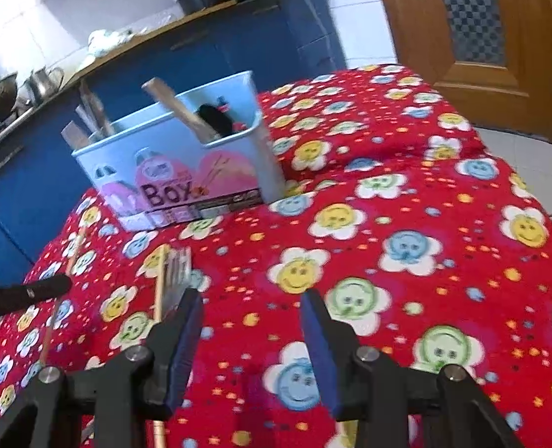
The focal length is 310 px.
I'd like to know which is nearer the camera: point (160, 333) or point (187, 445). point (160, 333)
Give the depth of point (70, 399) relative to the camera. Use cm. about 5.8 centimetres
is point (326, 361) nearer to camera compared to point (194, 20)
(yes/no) yes
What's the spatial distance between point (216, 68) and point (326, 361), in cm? about 99.7 centimetres
